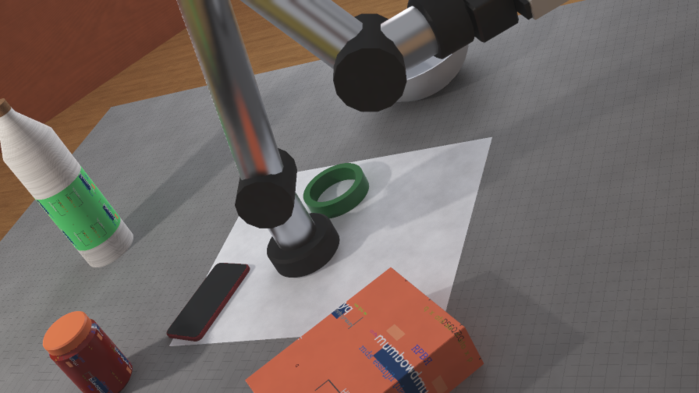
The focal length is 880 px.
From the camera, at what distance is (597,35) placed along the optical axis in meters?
1.356

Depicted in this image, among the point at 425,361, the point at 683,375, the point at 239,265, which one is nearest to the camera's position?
the point at 683,375

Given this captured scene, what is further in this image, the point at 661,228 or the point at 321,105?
the point at 321,105

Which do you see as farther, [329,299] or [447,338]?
[329,299]

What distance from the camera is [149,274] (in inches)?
54.51

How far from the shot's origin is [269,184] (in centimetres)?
112.2

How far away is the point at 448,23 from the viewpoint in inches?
36.41

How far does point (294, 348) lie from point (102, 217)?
1.847ft

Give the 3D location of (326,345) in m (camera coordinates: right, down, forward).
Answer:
(-0.026, 0.167, 0.987)

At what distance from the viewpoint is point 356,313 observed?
3.299ft

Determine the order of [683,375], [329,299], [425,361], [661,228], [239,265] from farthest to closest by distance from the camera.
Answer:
1. [239,265]
2. [329,299]
3. [661,228]
4. [425,361]
5. [683,375]

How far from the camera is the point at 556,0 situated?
92.7 cm

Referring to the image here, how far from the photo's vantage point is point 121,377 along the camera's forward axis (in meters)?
1.178

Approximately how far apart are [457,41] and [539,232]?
27.3 centimetres

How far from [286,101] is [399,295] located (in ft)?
2.382

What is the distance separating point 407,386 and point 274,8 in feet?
1.377

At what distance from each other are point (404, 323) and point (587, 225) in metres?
0.260

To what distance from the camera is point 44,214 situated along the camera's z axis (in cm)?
172.1

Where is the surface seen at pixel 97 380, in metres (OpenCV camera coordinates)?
(-0.332, 0.242, 1.158)

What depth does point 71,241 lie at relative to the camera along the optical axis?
144.6 cm

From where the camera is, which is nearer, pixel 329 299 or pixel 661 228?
pixel 661 228

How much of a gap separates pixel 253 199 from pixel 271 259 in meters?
0.115

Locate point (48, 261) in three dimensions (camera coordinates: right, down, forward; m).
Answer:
(-0.533, 0.116, 1.561)
